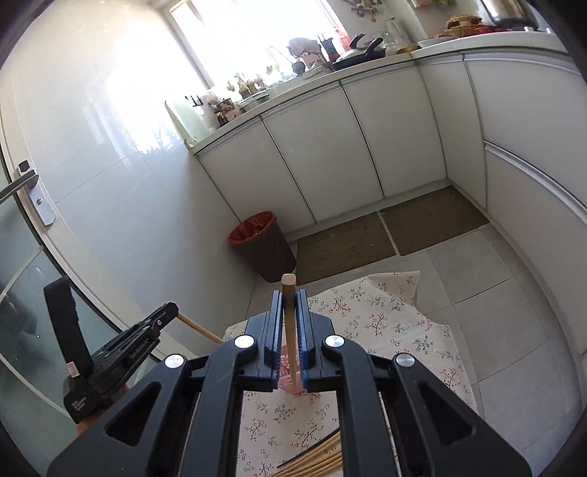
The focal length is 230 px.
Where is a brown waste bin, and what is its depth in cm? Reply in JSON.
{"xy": [257, 237], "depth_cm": 98.5}
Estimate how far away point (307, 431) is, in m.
0.32
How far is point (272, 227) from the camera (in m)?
1.03
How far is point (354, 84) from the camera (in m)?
0.79
